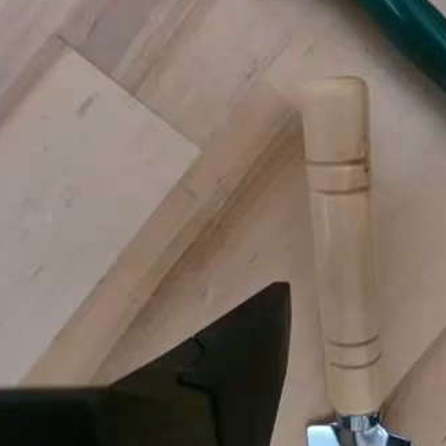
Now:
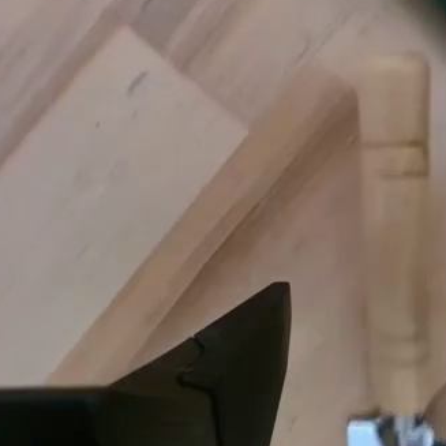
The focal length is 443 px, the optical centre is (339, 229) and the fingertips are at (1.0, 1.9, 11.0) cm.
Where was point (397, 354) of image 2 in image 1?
[350, 357]
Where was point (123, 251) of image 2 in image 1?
[78, 271]
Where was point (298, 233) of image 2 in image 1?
[252, 246]
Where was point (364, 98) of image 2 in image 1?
[308, 121]
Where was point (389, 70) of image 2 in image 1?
[330, 94]
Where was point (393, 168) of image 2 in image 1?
[338, 185]
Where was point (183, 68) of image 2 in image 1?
[132, 91]
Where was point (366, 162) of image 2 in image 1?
[312, 181]
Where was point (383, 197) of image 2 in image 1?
[330, 212]
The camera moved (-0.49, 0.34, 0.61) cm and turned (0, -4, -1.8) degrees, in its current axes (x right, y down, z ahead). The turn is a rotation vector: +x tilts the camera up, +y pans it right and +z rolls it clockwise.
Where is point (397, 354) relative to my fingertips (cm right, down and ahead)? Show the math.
Same point in image 1: (350, 357)
Lens distortion: small
Without the rotation = (350, 357) rotated by (0, 4, 1.8) degrees = (377, 358)
Disparity in x = 377 − 397 = -20 px
Pixels from centre = 377 − 339 = 38 px
Depth = (focal length × move right − pixels from centre × move ahead) / disparity = (443 × (-0.49) − 38 × 0.61) / (-20) = (-217.07 − 23.18) / (-20) = -240.25 / (-20) = 12.0 cm
Right of the camera = (x − centre x) × depth / focal length = (397 − 339) × 12.0 / 443 = 1.6 cm
Down from the camera = (y − centre y) × depth / focal length = (354 − 229) × 12.0 / 443 = 3.4 cm
From the fingertips = (right, down, depth) − fingertips = (1.6, 3.4, 12.0) − (1.0, 1.9, 11.0) = (0.6, 1.5, 1.0) cm
Between the fingers? maybe
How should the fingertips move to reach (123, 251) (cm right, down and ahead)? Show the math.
Same point in image 1: (78, 271)
Lens distortion: small
Without the rotation = (78, 271) rotated by (0, 4, 1.8) degrees = (117, 262)
Disparity in y = 262 − 251 = 11 px
Pixels from centre = 262 − 229 = 33 px
Depth = (focal length × move down − pixels from centre × move ahead) / disparity = (443 × 0.34 − 33 × 0.61) / 11 = (150.62 − 20.13) / 11 = 130.49 / 11 = 11.9 cm
Right of the camera = (x − centre x) × depth / focal length = (123 − 339) × 11.9 / 443 = -5.8 cm
Down from the camera = (y − centre y) × depth / focal length = (251 − 229) × 11.9 / 443 = 0.6 cm
From the fingertips = (right, down, depth) − fingertips = (-5.8, 0.6, 11.9) − (1.0, 1.9, 11.0) = (-6.8, -1.3, 0.9) cm
Between the fingers? no
